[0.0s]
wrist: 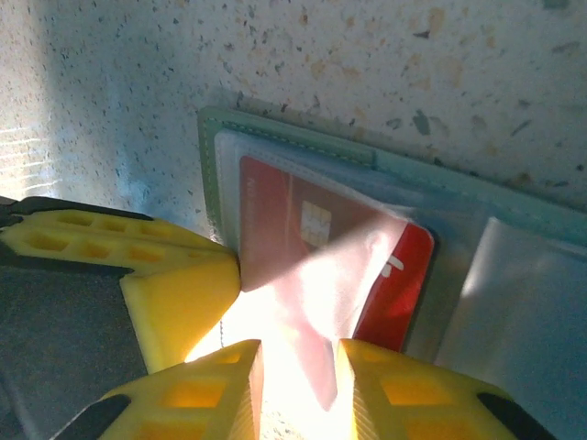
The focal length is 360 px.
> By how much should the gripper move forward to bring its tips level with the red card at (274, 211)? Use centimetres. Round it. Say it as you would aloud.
Two centimetres.
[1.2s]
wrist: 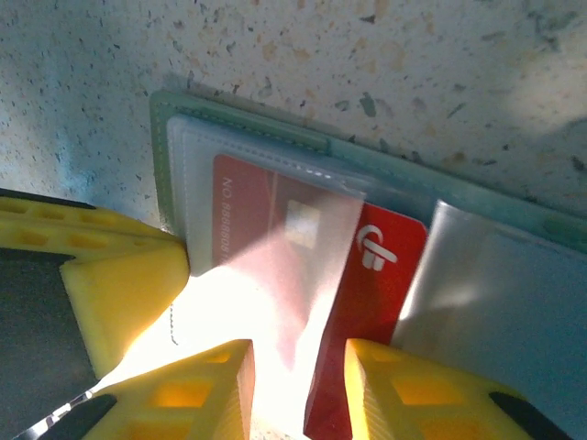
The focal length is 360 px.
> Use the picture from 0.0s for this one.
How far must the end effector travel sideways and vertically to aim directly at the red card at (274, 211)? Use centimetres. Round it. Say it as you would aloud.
One centimetre left, three centimetres up.
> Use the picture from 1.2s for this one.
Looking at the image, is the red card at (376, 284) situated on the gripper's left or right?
Right.
